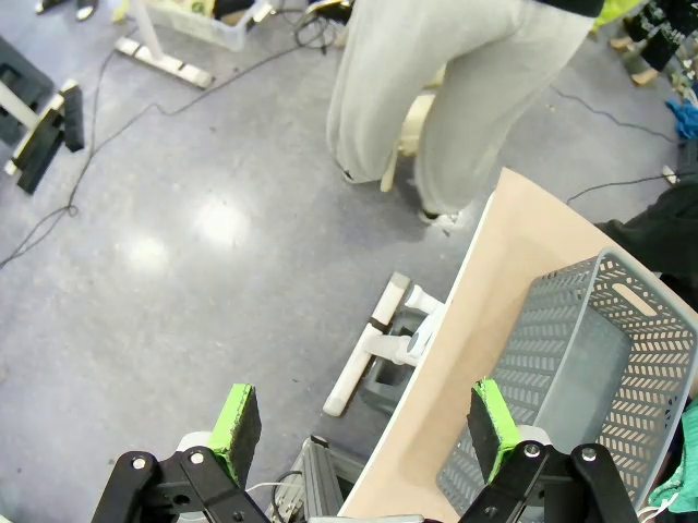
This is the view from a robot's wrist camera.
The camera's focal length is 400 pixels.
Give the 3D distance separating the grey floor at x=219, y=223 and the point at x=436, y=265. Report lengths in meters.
0.744m
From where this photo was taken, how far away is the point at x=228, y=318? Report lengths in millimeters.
1218mm
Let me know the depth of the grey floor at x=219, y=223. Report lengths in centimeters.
125.4cm
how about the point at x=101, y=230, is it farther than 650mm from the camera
yes
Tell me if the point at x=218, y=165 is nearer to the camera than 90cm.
no
